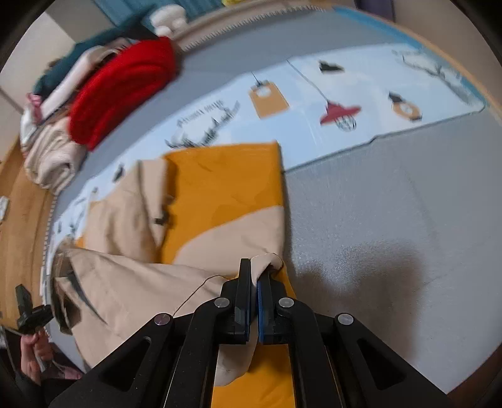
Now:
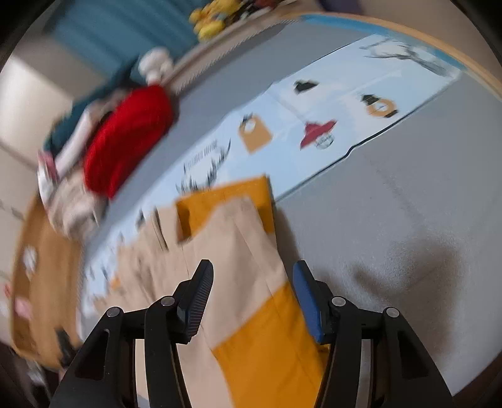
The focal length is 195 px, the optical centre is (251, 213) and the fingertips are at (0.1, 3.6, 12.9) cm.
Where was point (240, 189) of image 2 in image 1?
[244, 151]
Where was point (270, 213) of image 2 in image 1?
[278, 184]
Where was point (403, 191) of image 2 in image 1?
[420, 194]
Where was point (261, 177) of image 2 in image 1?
[271, 143]
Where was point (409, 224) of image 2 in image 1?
[423, 227]
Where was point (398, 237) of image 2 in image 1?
[413, 237]
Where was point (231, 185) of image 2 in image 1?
[234, 146]
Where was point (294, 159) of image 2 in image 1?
[311, 133]
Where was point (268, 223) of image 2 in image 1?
[275, 194]
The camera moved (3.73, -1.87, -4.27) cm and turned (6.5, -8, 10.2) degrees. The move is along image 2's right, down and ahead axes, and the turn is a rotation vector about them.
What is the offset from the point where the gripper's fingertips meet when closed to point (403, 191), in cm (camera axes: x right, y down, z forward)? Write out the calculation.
In image 1: (420, 194)
Lens distortion: too large to triangulate
Depth by eye: about 19.1 cm
Right of the camera: about 19.3 cm
Down from the camera: about -2.8 cm
Offset = (right, down, depth) - fingertips = (19.3, -2.8, 19.1) - (0.1, 3.6, 12.9) = (19.2, -6.4, 6.2) cm
Between the fingers? no
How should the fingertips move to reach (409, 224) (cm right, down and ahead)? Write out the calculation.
In image 1: (423, 227)
Lens distortion: too large to triangulate
Depth by eye: about 17.5 cm
Right of the camera: about 18.8 cm
Down from the camera: about 1.4 cm
Offset = (right, down, depth) - fingertips = (18.8, 1.4, 17.5) - (0.1, 3.6, 12.9) = (18.7, -2.2, 4.6) cm
Between the fingers? no
